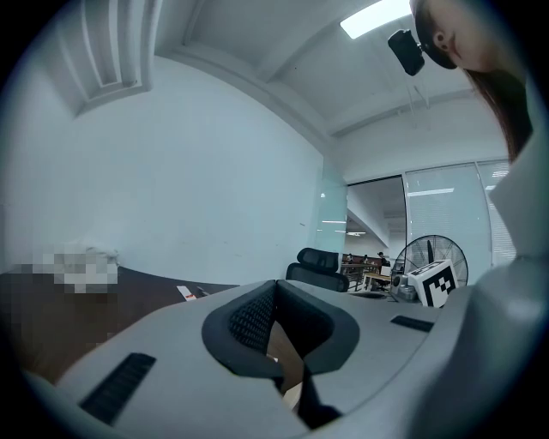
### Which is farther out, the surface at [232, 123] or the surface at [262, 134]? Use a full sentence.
Comparing how far the surface at [232, 123] and the surface at [262, 134] are from the camera, the farther is the surface at [262, 134].

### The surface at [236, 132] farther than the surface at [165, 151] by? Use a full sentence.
The depth of the surface at [236, 132] exceeds that of the surface at [165, 151] by 0.36 metres.

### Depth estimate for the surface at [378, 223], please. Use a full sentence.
In camera coordinates, the surface at [378, 223] has a depth of 4.65 metres.

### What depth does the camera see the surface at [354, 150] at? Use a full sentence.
The distance from the camera to the surface at [354, 150] is 2.49 metres.

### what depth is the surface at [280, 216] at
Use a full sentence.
Along the camera's viewing axis, the surface at [280, 216] is 1.37 metres out.

